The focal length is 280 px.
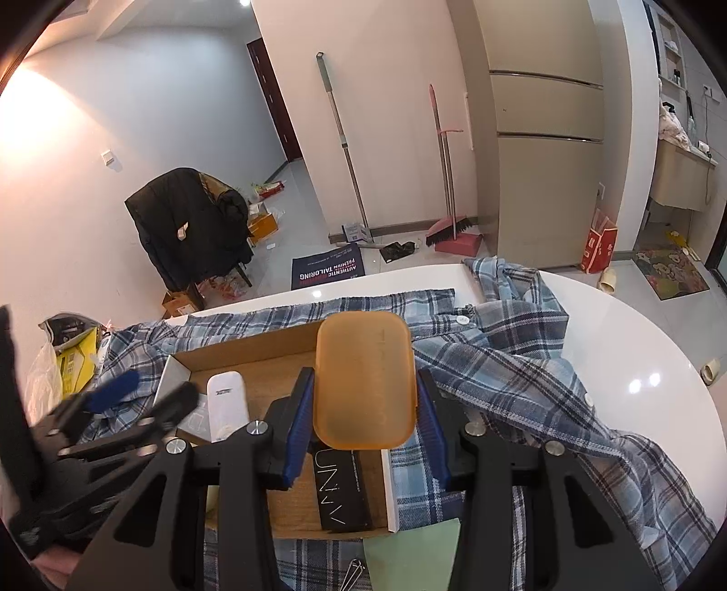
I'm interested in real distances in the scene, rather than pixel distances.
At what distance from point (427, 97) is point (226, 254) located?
132.9 centimetres

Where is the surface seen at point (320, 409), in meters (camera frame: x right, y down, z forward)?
(-0.017, 0.043, 0.108)

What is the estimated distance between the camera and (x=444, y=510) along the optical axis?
0.154m

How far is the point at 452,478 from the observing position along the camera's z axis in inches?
2.39

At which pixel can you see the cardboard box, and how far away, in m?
(254, 345), 0.266 m

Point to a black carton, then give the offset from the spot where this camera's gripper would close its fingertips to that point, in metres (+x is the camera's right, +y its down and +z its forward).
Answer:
(341,491), offset (-0.016, 0.097, 0.037)

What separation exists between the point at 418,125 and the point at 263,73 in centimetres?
336.5

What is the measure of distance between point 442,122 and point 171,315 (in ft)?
6.760

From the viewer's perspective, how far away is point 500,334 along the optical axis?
0.227 m

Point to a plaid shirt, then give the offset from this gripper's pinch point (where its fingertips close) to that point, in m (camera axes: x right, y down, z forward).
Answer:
(522,364), offset (0.119, 0.009, 0.052)

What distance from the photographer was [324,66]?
1003mm

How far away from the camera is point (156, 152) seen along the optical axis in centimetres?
152.9

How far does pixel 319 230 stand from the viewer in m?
1.990

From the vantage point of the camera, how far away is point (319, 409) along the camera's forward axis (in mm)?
108

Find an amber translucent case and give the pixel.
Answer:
(365, 382)

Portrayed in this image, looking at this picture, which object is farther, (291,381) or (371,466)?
(291,381)

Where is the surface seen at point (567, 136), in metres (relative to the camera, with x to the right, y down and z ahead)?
(0.804, -0.654, 0.719)

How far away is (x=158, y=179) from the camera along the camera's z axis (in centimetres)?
104.7

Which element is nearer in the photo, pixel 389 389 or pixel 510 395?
pixel 389 389

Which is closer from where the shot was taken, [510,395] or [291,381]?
[510,395]

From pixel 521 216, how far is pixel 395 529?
4.061 ft
